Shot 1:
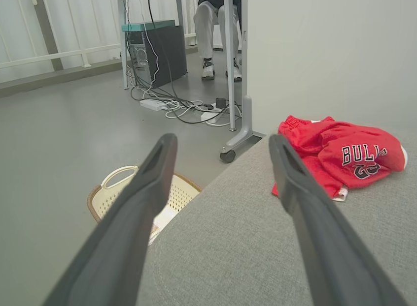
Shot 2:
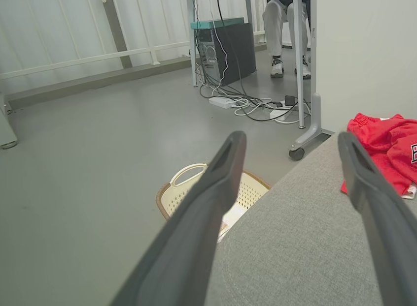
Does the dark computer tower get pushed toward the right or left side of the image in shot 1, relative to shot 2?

Left.

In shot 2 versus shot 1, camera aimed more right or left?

Left.

